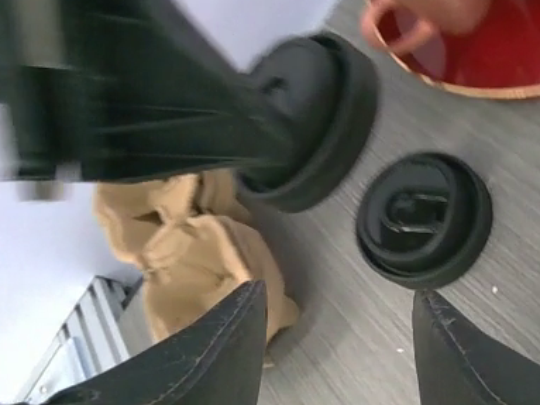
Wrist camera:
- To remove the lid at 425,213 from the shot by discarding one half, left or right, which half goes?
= right
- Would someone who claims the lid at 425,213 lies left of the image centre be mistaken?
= yes
